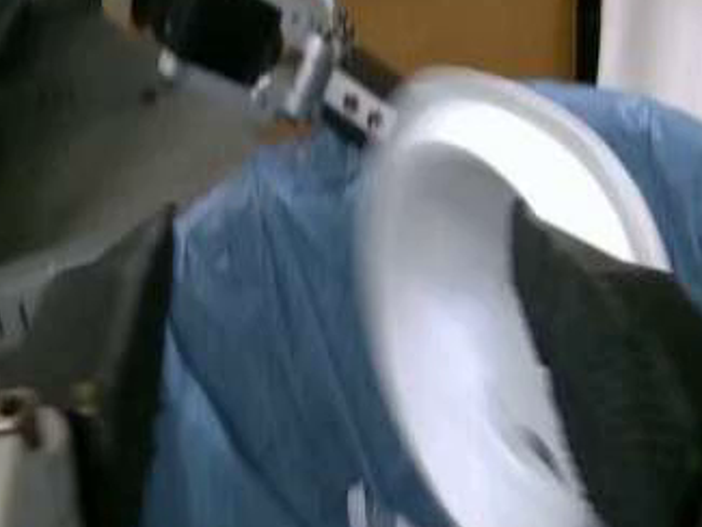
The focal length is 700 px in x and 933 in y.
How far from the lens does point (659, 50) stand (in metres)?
0.618

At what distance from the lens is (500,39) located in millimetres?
772

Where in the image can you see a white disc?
(495,379)

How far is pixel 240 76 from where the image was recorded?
28.5 cm

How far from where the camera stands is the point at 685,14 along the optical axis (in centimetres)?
59.9

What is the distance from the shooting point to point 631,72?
63.5 cm

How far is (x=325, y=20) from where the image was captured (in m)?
0.291

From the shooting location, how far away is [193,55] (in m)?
0.277
